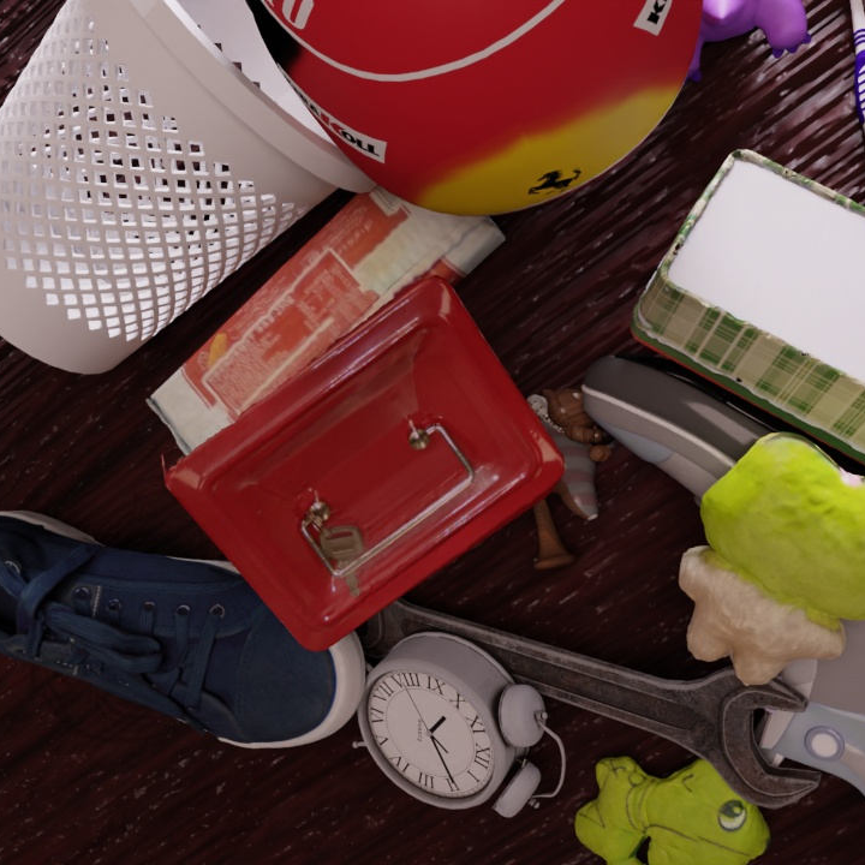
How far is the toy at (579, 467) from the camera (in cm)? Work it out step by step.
Edge pixels: (563, 387), (571, 563)
Physical size ≈ 9.6 cm
Size in the image = √((571 − 563)² + (563 − 387)²) = 176 px
Focal length ≈ 1100 px
Distance = focal length × physical size / size in the image = 1100 × 9.6 / 176 = 60.0 cm
